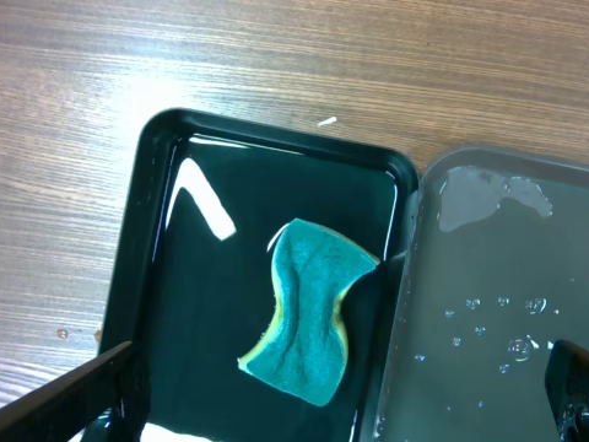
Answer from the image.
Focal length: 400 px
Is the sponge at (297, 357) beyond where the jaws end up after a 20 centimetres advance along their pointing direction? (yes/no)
No.

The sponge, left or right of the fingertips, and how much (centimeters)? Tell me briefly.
Just about 3.5 centimetres left.

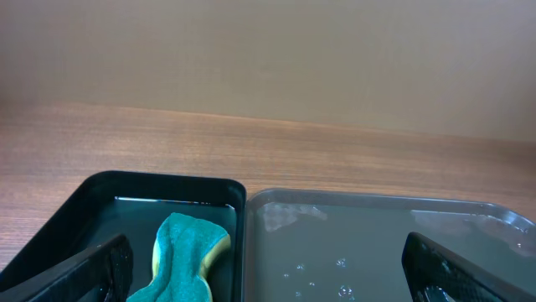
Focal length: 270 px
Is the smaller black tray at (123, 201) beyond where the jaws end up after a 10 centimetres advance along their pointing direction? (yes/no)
Yes.

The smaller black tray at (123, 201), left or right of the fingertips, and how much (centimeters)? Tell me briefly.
Just about 18.1 centimetres left.

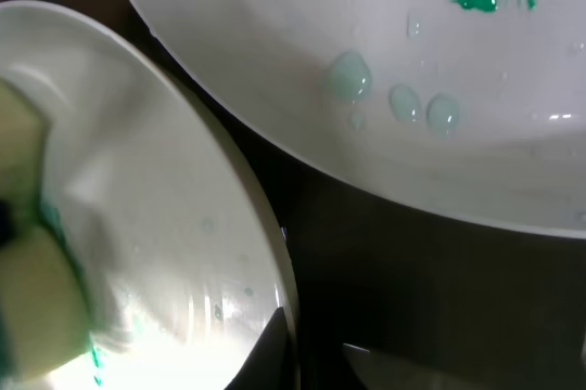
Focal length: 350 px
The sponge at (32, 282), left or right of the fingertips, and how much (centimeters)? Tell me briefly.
Just about 9.5 centimetres left.

